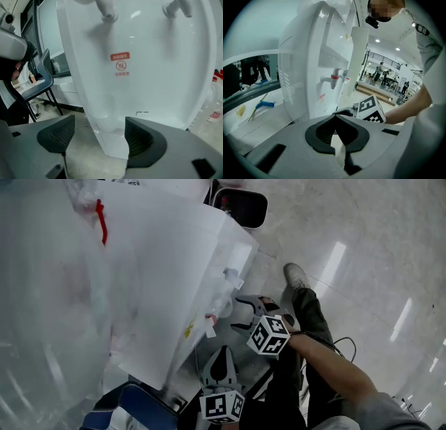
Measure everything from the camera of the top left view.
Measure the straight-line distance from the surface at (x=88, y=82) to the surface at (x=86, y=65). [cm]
3.8 centimetres

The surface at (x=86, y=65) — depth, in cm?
12.8 centimetres

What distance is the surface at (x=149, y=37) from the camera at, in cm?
9.0 centimetres

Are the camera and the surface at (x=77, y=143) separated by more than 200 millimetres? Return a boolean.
True

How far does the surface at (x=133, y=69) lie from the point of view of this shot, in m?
0.122 metres

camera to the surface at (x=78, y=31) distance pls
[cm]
9.3 centimetres

